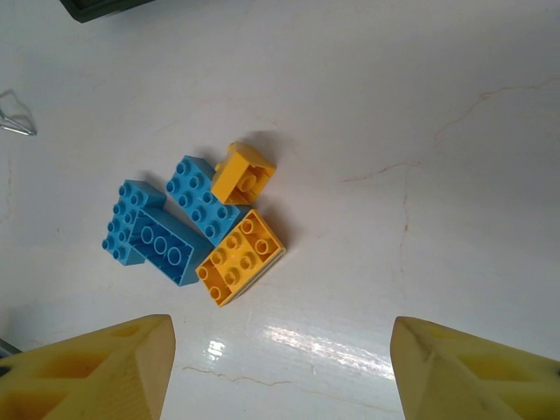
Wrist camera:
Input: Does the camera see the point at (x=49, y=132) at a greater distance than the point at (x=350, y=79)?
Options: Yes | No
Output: Yes
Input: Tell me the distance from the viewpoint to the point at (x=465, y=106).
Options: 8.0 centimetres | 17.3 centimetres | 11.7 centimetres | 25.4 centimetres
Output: 17.3 centimetres
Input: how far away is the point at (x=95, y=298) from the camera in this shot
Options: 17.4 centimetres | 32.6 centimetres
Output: 32.6 centimetres
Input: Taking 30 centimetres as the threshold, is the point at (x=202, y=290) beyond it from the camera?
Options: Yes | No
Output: No
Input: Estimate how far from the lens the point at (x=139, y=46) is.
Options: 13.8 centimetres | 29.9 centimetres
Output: 29.9 centimetres
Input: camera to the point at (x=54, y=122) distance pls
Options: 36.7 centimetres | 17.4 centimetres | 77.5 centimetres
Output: 36.7 centimetres
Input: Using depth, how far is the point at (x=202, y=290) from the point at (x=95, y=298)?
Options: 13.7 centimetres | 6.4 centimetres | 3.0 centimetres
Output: 13.7 centimetres
